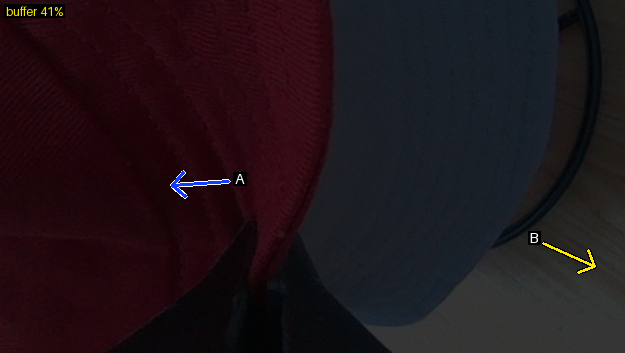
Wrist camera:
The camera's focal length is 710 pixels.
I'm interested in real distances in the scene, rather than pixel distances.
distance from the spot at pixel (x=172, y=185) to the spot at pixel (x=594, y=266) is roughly 17 cm
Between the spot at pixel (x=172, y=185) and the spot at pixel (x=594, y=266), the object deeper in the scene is the spot at pixel (x=594, y=266).
